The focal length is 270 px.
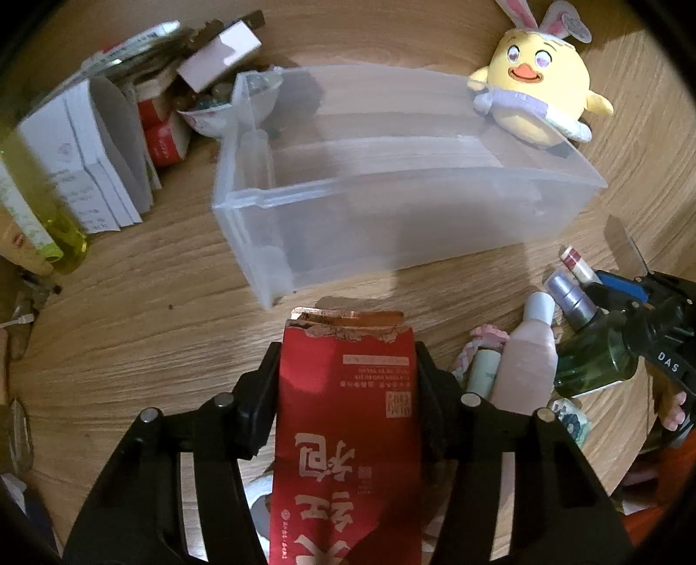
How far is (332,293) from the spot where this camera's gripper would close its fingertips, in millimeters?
34

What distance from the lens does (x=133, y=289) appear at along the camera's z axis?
14.0 cm

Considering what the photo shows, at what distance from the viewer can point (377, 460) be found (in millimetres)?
78

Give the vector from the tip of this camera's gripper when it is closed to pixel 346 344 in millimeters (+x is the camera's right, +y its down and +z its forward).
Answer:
(0, -10, -29)

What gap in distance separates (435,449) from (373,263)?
0.323 ft

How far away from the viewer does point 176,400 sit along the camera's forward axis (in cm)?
11.0

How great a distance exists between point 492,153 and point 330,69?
193 mm

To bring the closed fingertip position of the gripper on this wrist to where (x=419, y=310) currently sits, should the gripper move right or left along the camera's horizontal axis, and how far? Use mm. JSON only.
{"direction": "right", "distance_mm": 41}

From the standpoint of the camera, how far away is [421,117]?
0.728 ft

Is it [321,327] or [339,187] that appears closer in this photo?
[339,187]

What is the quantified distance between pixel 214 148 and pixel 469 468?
0.29 meters

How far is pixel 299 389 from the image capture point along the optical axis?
0.300 ft

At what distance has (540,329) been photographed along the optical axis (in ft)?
0.38

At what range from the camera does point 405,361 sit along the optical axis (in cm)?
9.8

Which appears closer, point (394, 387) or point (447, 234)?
point (394, 387)

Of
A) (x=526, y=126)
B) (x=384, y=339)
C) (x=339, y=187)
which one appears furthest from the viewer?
(x=526, y=126)

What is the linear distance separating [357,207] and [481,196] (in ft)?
0.20

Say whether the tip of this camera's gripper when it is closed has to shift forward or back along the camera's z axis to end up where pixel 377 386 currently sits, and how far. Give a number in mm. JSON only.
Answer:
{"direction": "back", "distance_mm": 38}

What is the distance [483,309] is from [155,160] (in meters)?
0.29

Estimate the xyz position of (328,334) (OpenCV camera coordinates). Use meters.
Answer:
(-0.007, 0.021, 0.104)

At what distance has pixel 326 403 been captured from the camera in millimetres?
89

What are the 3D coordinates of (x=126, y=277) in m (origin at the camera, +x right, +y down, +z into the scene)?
(-0.160, -0.002, 0.144)

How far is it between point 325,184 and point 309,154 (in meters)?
0.15

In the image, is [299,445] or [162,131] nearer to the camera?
[299,445]

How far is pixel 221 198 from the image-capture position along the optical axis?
0.245ft

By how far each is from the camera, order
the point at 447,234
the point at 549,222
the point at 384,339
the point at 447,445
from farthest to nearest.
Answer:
the point at 549,222 → the point at 447,234 → the point at 384,339 → the point at 447,445

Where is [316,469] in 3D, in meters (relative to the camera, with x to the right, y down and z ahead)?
(-0.011, 0.065, 0.075)
